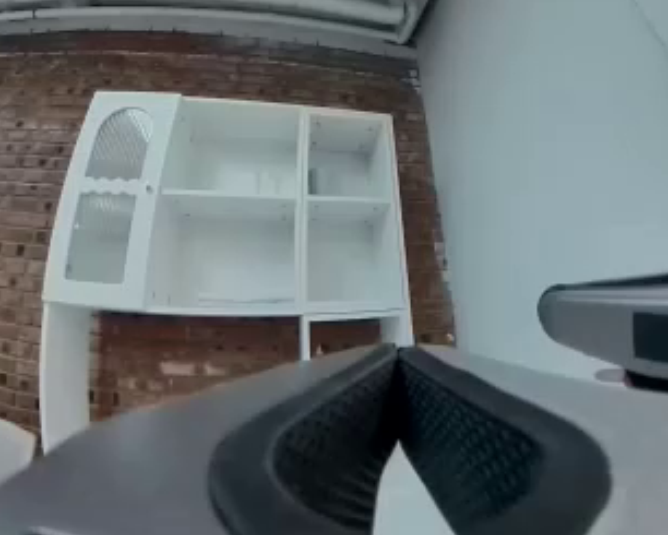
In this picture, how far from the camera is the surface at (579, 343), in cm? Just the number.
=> 12.4
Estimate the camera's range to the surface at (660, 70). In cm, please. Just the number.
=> 38.4
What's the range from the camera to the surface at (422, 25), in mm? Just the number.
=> 1453
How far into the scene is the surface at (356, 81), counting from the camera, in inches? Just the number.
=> 56.7
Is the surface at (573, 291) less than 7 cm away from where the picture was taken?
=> no
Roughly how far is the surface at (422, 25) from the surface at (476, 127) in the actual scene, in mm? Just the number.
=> 909
